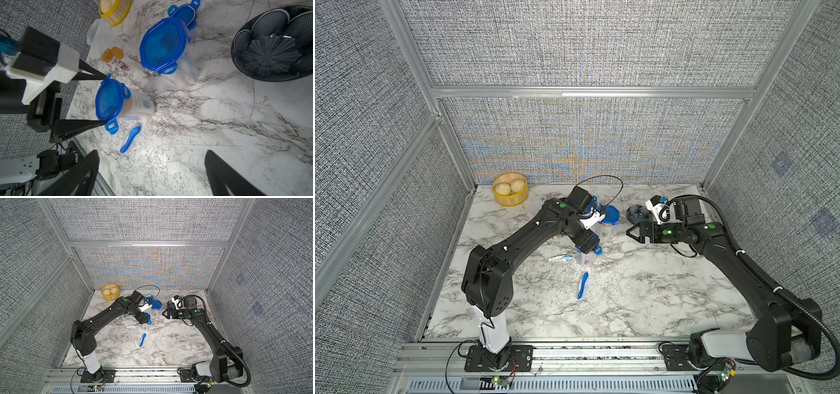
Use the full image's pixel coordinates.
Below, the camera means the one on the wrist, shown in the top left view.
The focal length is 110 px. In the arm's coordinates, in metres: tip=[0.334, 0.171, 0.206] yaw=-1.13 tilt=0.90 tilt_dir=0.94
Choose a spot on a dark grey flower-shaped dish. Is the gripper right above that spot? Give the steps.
Dark grey flower-shaped dish: at (270, 50)
Where the gripper would land: (197, 140)
Offset right in the picture ≈ 0.152 m
Offset up in the picture ≈ 0.156 m
Picture right, in the arm's axes = (cos(yaw), sin(yaw)) = (cos(-1.13), sin(-1.13)) = (0.427, -0.904)
Picture up, in the arm's axes = (-sin(yaw), cos(yaw)) = (0.904, 0.427)
Move = offset right * picture right + offset up * picture up = 0.152 * (0.427, -0.904) + 0.156 * (0.904, 0.427) = (0.206, -0.071) m
Goal = tip + move = (0.334, 0.171) + (0.206, -0.071) = (0.540, 0.100) m
Distance to move = sqrt(0.206^2 + (-0.071)^2) = 0.218 m
Lined up (within 0.02 m)? 0.218 >= 0.02, so no
